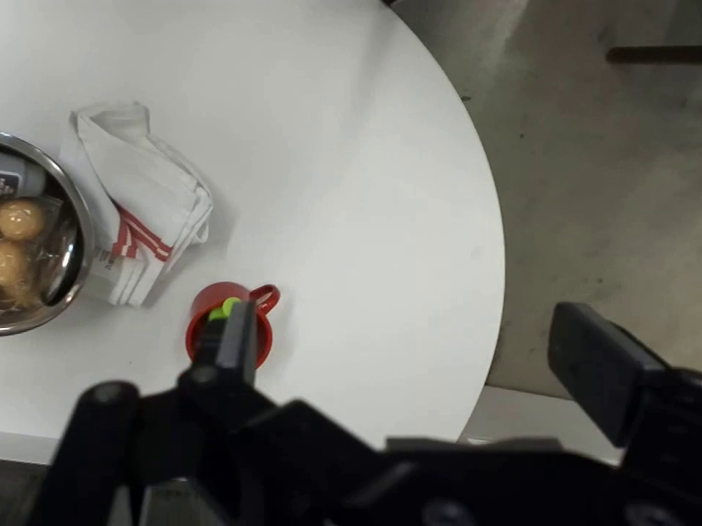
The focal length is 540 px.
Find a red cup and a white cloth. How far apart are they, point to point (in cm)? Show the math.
Red cup: at (219, 291), depth: about 62.2 cm
White cloth: at (138, 181), depth: about 52.4 cm
Gap across the image: about 13.0 cm
Depth gap = 62.2 - 52.4 = 9.8 cm
Distance = sqrt(gap across the image^2 + depth gap^2) = sqrt(13.0^2 + 9.8^2) = 16.3 cm
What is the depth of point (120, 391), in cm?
10.7
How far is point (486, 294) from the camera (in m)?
0.71
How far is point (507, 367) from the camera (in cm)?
158.7
